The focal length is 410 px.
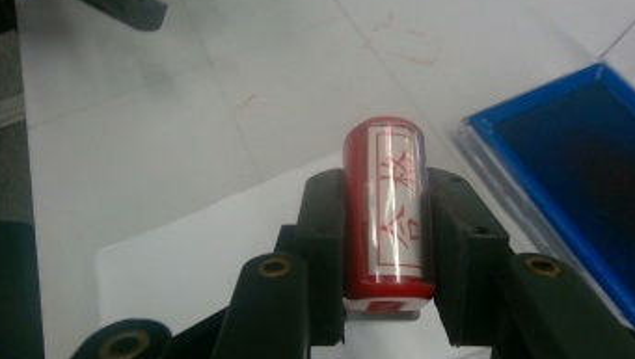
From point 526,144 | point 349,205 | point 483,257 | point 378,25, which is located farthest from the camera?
point 378,25

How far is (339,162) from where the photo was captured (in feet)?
0.67

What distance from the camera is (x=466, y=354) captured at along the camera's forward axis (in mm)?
153

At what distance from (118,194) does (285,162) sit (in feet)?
0.28

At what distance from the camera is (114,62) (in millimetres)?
257

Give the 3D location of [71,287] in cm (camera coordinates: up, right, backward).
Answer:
(-4.8, -10.8, -18.6)

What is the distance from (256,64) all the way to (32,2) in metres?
0.17

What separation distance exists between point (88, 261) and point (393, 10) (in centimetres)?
22.3

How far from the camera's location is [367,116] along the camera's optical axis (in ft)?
0.71

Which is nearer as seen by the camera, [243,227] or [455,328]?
[455,328]

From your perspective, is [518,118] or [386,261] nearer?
[386,261]

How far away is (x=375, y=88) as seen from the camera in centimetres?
22.7

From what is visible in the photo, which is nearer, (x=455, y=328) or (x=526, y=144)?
(x=455, y=328)

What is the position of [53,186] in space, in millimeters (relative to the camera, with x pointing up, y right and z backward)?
(-4, -133, -214)

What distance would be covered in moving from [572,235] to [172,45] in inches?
9.62

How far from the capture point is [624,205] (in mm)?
160

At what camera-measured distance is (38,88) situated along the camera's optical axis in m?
0.25

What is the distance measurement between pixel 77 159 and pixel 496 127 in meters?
0.21

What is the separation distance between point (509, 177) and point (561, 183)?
0.02 m

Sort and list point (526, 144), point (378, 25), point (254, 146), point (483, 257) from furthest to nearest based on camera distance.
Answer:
point (378, 25), point (254, 146), point (526, 144), point (483, 257)

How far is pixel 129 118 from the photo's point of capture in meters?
0.23

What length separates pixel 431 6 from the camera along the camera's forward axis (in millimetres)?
257

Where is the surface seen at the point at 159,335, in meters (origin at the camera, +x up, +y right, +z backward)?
(-0.023, -0.023, -0.061)
